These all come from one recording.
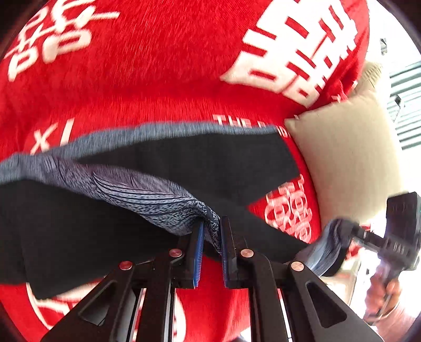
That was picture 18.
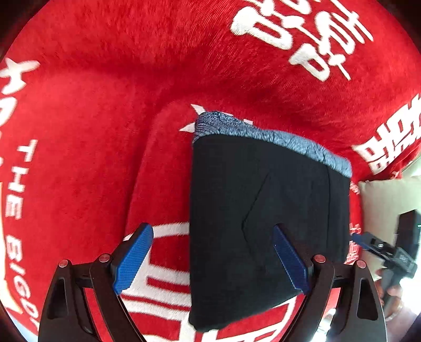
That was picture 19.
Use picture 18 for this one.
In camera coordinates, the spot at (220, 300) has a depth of 0.190 metres.
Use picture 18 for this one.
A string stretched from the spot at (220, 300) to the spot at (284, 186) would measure 0.248 metres.
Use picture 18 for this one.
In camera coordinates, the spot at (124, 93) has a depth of 0.185 metres.
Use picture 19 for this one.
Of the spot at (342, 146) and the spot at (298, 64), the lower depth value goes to the spot at (298, 64).
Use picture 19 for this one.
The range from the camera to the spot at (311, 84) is 0.160 metres.
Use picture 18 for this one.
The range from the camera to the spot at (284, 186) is 0.315 metres.
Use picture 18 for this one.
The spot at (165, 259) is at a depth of 0.074 metres.
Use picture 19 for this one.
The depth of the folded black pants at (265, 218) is 0.158 metres.
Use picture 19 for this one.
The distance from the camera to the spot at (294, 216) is 0.174 metres.
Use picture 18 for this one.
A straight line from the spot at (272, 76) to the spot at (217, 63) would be 0.120 metres long.
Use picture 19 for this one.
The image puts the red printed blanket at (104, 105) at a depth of 0.157 metres.
